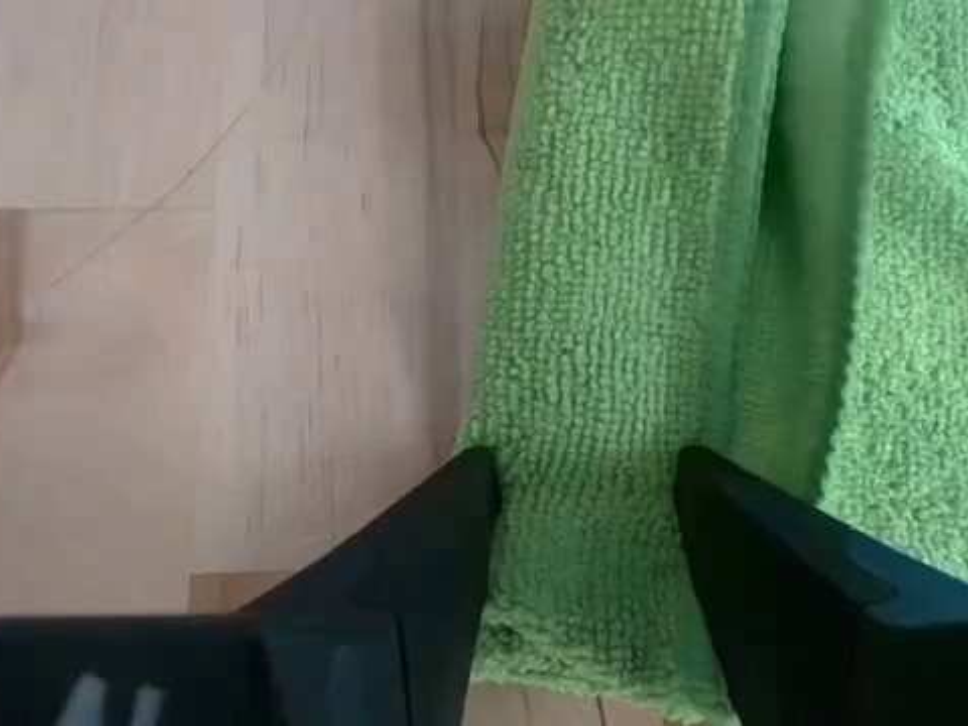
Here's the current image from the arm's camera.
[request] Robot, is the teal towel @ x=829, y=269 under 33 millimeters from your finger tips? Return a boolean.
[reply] False
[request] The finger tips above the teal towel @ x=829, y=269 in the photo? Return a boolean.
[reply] False
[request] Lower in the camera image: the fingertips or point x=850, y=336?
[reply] The fingertips
